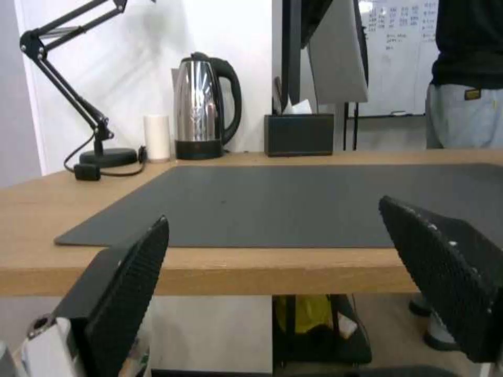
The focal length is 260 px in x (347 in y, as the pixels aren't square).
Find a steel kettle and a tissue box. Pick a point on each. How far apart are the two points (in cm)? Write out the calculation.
Steel kettle: pixel (203, 135), depth ≈ 72.6 cm
Tissue box: pixel (292, 135), depth ≈ 74.7 cm
Difference across the image ≈ 25.6 cm
Depth difference = 74.7 - 72.6 = 2.1 cm
Distance = sqrt(difference across the image^2 + depth difference^2) = sqrt(25.6^2 + 2.1^2) = 25.7 cm
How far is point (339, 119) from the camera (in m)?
2.784
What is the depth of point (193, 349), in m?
1.043
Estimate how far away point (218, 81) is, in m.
0.755
